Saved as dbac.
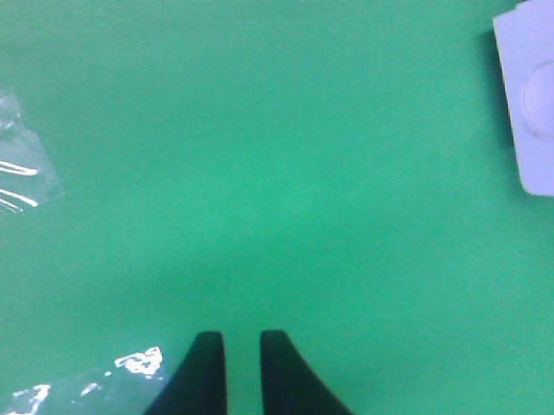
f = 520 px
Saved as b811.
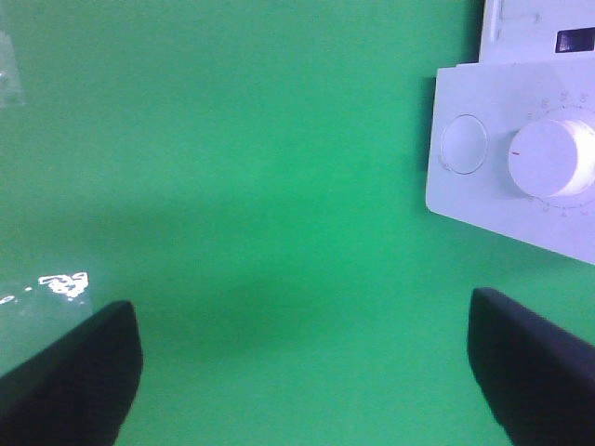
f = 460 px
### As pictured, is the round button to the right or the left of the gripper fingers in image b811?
right

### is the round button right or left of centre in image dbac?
right

